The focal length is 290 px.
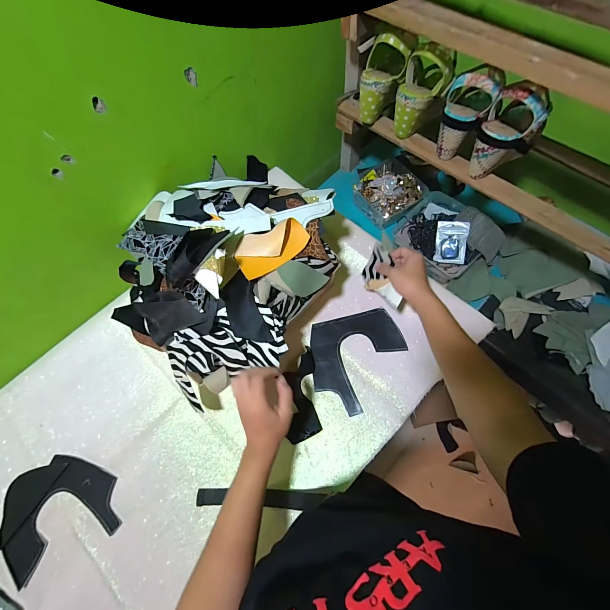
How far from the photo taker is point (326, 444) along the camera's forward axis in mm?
519

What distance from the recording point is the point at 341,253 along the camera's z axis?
0.649 m

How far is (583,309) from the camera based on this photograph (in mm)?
676

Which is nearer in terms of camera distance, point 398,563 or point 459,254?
point 398,563

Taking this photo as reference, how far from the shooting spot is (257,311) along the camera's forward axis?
453mm

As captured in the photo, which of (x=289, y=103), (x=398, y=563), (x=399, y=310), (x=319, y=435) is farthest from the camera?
(x=289, y=103)

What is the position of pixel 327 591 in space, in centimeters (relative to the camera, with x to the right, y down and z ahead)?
(1.5, 19.8, 20.2)

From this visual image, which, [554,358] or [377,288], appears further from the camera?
[554,358]

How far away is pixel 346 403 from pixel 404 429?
78.2cm

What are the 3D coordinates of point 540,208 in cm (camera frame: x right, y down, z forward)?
(42.9, -17.5, 53.3)

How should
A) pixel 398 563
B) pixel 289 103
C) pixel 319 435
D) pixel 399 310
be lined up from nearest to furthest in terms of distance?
1. pixel 398 563
2. pixel 319 435
3. pixel 399 310
4. pixel 289 103

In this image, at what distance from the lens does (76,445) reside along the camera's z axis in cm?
54.3

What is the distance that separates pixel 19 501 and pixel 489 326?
2.977 ft

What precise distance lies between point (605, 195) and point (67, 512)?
129.9 centimetres

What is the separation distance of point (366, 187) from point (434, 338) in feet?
1.693

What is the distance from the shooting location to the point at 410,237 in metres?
0.745

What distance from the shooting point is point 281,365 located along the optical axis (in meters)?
0.565

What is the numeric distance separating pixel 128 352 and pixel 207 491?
31.3cm

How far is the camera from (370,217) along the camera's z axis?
81.5 centimetres

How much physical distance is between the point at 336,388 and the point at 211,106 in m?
0.560

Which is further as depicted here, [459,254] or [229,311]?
[459,254]

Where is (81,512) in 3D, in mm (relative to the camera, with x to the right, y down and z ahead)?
(-381, 353, 500)

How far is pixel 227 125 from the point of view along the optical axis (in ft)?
1.896
